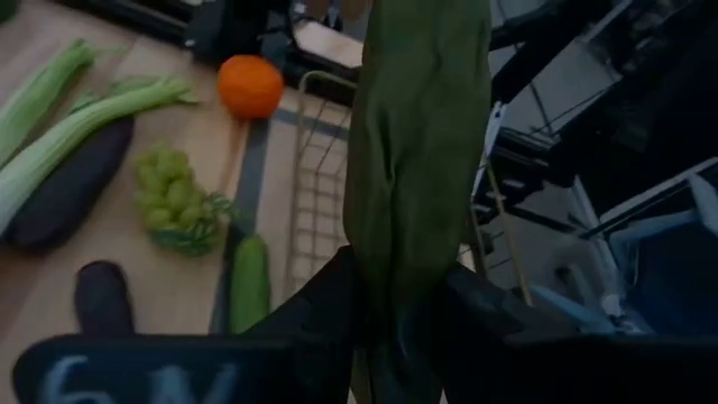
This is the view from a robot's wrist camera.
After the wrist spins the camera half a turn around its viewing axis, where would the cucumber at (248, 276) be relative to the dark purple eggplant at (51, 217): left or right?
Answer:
left
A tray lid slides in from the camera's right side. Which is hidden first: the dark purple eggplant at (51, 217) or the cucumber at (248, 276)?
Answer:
the cucumber
